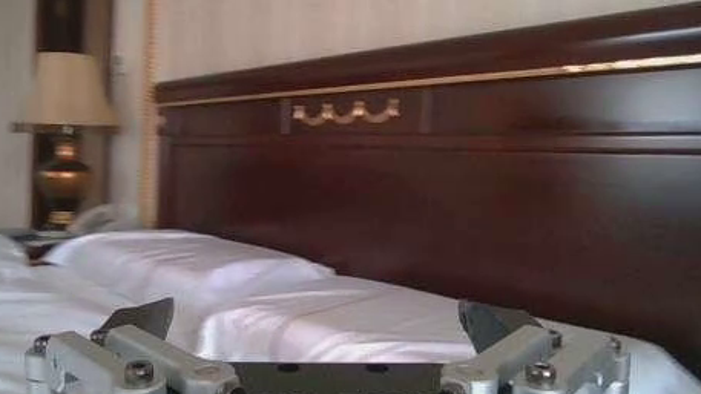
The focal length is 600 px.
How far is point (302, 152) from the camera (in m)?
1.579
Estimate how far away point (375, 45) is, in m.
1.441
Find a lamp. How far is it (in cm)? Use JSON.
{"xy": [66, 103], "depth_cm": 232.9}
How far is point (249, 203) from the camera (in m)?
1.770
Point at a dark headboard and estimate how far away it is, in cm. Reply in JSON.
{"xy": [583, 172], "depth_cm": 102.3}
